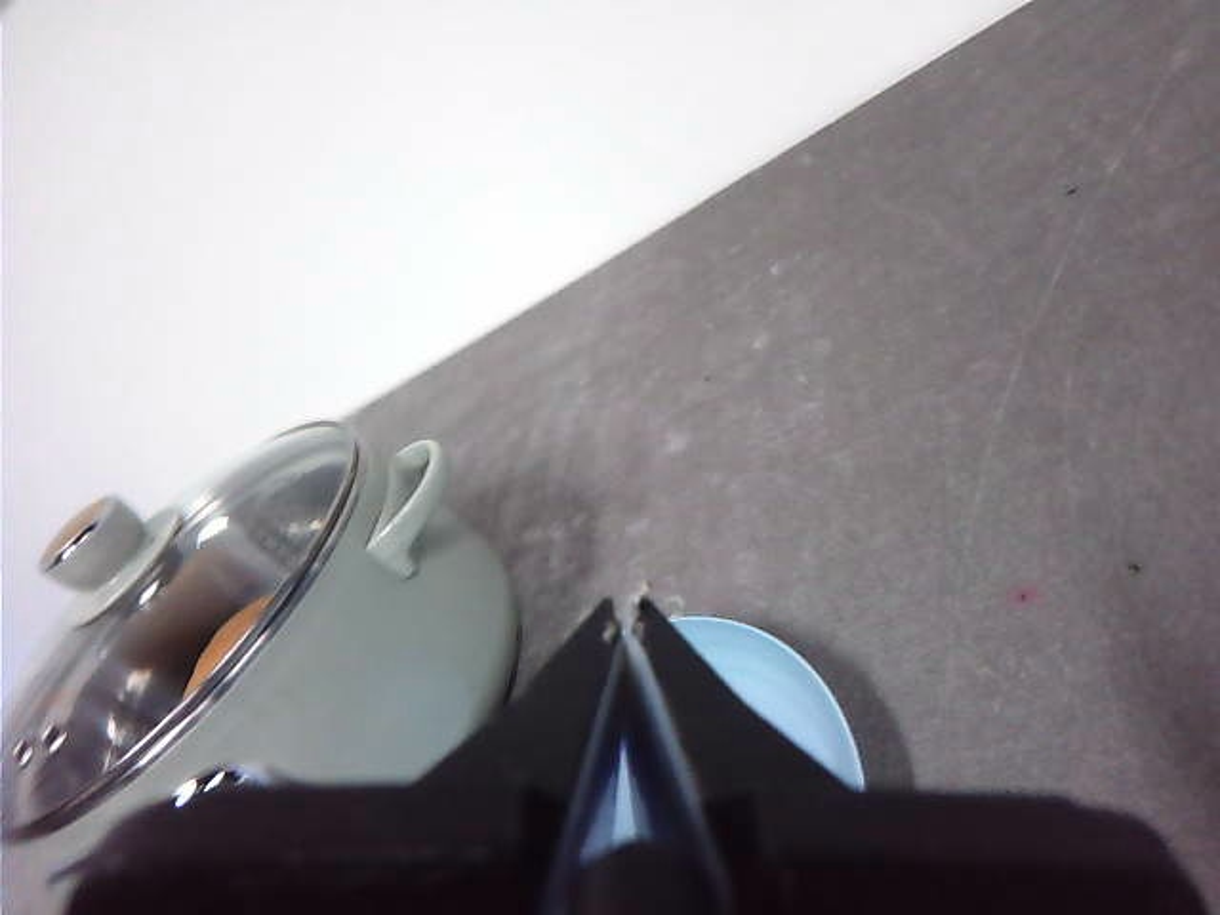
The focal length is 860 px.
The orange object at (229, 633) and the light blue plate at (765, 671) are 27 cm apart.
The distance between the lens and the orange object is 44 cm.
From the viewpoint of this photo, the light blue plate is 34 cm away.
